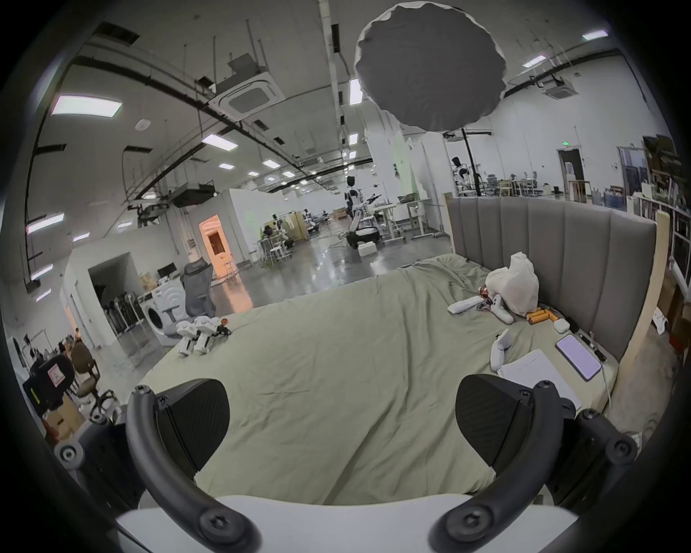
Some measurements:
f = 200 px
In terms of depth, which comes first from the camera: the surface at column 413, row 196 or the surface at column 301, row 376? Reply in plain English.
Comparing the surface at column 413, row 196 and the surface at column 301, row 376, the smaller distance from the camera belongs to the surface at column 301, row 376.

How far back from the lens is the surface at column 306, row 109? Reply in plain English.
The surface at column 306, row 109 sits 535 cm from the camera.

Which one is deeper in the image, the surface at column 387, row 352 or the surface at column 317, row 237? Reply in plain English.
Given the surface at column 317, row 237 and the surface at column 387, row 352, the farther one from the lens is the surface at column 317, row 237.

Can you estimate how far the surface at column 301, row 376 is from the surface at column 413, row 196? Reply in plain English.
The vector from the surface at column 413, row 196 to the surface at column 301, row 376 has a length of 378 cm.

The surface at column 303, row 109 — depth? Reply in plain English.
The surface at column 303, row 109 is at a depth of 532 cm.

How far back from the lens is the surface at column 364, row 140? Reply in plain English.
Seen from the camera, the surface at column 364, row 140 lies at a depth of 606 cm.

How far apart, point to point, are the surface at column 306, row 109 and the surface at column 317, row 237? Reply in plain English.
From the surface at column 306, row 109 to the surface at column 317, row 237 it is 461 cm.

